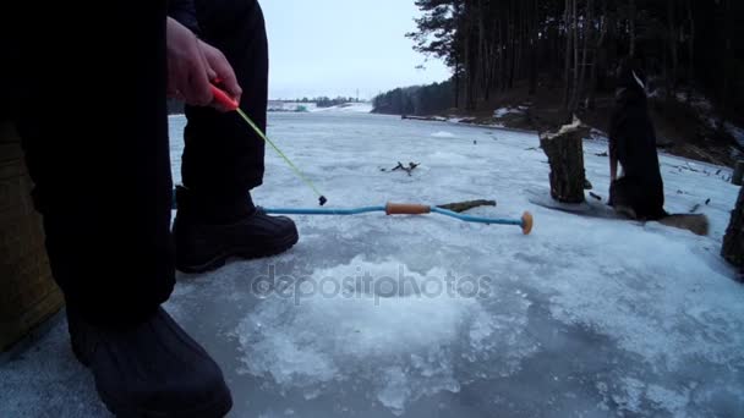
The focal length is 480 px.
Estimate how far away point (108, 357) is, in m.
0.672
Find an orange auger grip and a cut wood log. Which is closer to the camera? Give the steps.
Orange auger grip: pixel (406, 209), depth ≈ 141.7 cm
Cut wood log: pixel (567, 161), depth ≈ 173.8 cm
Depths: 141.7 < 173.8
Closer to the camera: orange auger grip
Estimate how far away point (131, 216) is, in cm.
62.8
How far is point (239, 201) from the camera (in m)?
1.112
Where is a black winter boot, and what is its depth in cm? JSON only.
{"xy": [225, 232], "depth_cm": 108.7}
